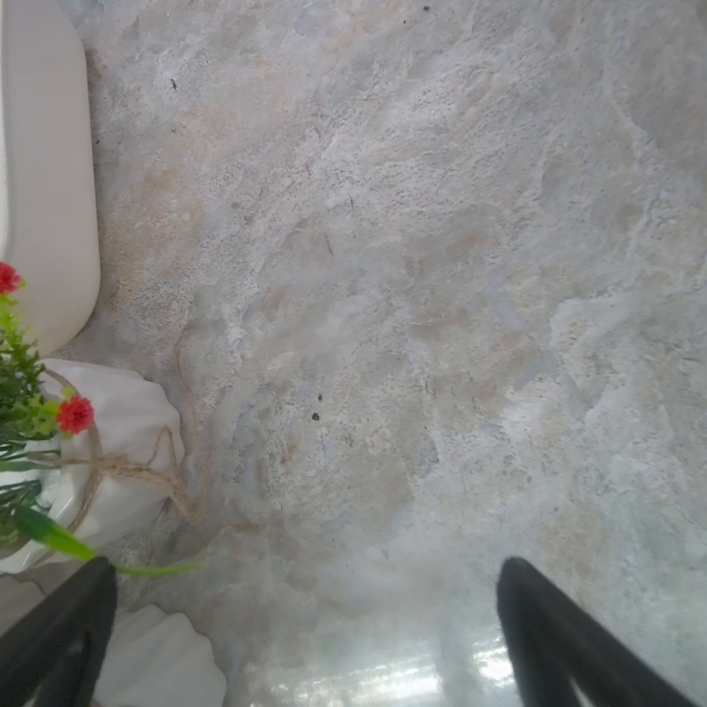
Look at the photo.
### Left or right of the gripper: the red-flowered pot at pixel (121, 440)?
left

### Can you tell how far the red-flowered pot at pixel (121, 440) is from the camera?
195 millimetres

